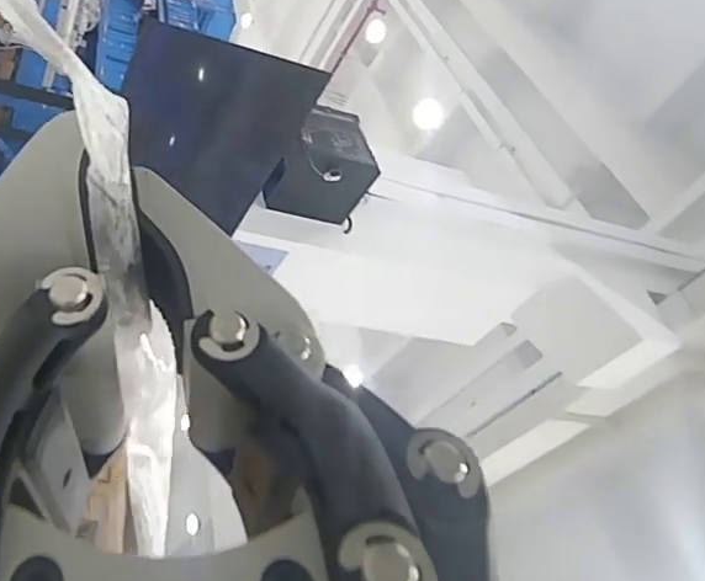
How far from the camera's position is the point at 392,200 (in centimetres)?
485.4

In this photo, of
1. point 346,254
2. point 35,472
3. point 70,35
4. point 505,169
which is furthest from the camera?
point 505,169

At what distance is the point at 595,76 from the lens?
16.831 ft

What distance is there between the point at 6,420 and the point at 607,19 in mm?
5694

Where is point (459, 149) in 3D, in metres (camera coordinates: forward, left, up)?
(5.474, -0.925, 1.225)

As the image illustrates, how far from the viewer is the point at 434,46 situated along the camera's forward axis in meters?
5.493

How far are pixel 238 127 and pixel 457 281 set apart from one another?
108.73 inches

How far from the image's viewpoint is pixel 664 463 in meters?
5.437

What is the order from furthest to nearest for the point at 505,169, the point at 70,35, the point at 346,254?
the point at 505,169 > the point at 346,254 > the point at 70,35

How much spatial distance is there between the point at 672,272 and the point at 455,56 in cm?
238.5

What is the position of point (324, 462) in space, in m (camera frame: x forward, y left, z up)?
(0.076, 0.004, -0.020)

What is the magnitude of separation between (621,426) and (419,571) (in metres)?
6.048

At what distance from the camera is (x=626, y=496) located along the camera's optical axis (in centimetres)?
553.9

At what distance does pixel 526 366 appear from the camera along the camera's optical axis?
215.83 inches

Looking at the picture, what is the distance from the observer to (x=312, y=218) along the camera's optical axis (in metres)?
4.312

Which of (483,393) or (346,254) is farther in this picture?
(483,393)

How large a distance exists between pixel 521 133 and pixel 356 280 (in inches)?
76.07

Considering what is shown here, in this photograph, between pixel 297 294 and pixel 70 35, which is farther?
pixel 297 294

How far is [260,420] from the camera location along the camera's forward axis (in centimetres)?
8.5

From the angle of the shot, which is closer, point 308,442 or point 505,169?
point 308,442

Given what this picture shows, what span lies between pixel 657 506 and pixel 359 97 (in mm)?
4092

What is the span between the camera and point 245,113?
246.3 cm

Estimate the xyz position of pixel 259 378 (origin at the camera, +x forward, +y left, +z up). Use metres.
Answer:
(0.084, 0.013, -0.012)
